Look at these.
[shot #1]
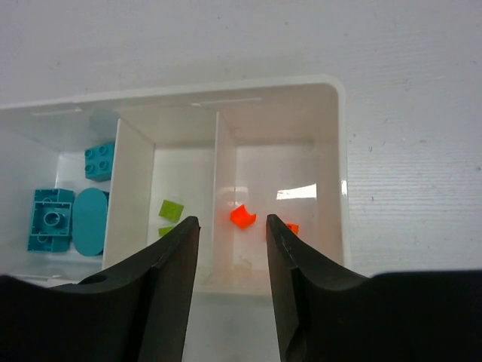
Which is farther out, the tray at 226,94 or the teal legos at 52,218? teal legos
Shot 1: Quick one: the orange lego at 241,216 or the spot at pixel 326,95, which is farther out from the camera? orange lego at 241,216
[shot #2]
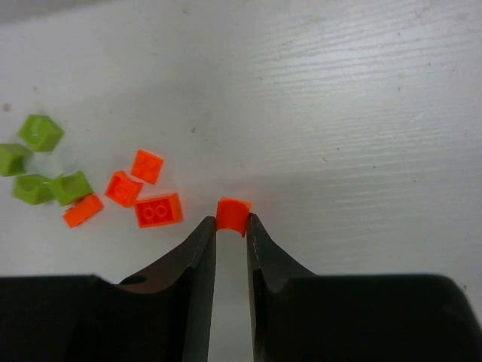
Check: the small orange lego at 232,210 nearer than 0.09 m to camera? No.
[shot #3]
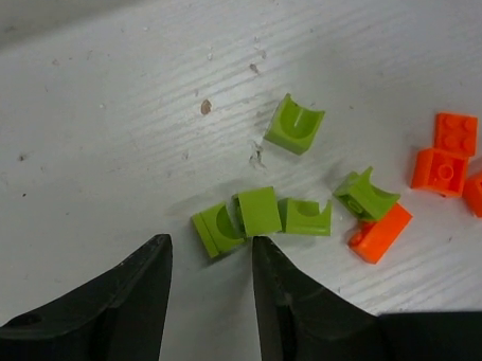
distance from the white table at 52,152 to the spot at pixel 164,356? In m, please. 0.085
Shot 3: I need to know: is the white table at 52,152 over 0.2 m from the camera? No.
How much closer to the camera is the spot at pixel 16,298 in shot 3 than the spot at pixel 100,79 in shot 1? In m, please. 0.197
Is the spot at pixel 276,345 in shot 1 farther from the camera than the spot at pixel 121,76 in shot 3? Yes.
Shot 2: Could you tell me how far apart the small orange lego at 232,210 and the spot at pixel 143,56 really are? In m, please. 0.099
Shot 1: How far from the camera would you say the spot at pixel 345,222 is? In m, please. 0.169
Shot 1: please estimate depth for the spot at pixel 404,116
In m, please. 0.261
